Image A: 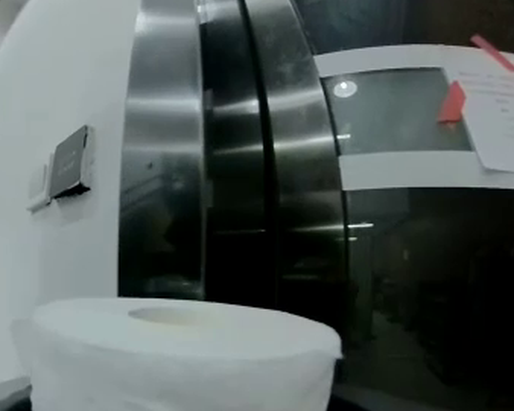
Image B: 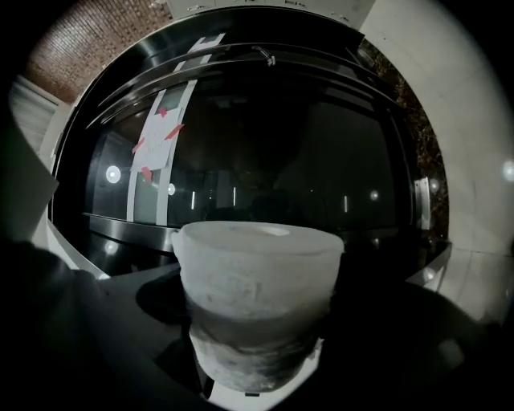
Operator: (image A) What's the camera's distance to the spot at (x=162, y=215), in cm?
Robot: ~14.5 centimetres
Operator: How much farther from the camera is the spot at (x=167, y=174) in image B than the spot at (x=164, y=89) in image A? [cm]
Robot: 21.4 centimetres
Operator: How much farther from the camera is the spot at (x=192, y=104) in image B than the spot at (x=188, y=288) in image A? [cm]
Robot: 27.5 centimetres
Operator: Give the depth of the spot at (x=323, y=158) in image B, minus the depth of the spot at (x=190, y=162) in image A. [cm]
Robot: 22.0 centimetres
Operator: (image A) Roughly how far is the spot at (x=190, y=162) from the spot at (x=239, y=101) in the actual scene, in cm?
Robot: ~28.6 centimetres
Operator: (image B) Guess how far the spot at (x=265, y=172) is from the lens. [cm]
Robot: ~37.5 centimetres
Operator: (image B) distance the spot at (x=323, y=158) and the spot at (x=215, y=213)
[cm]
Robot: ~40.6 centimetres
